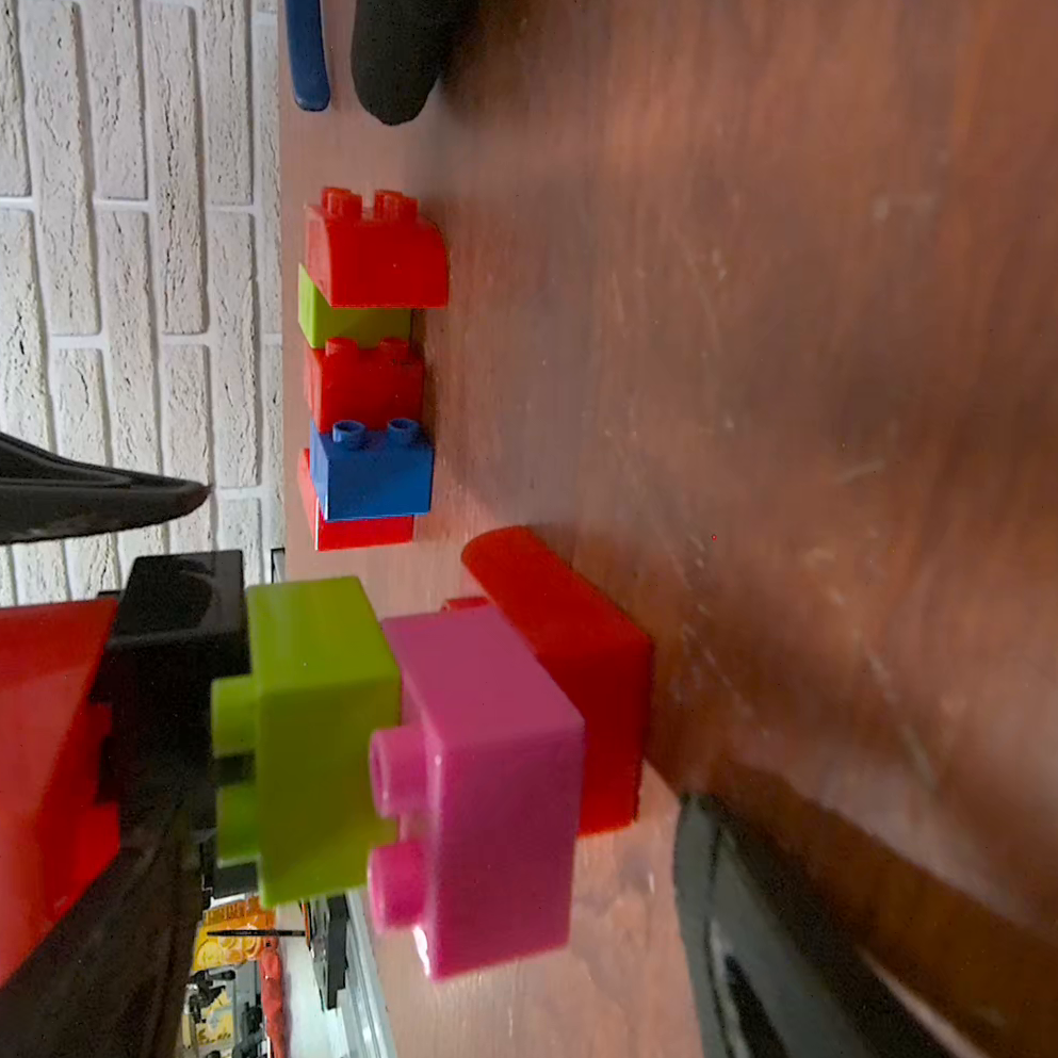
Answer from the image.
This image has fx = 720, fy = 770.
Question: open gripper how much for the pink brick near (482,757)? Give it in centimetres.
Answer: Approximately 2.5 cm.

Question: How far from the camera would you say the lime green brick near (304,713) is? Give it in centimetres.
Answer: It's roughly 9.2 cm from the lens.

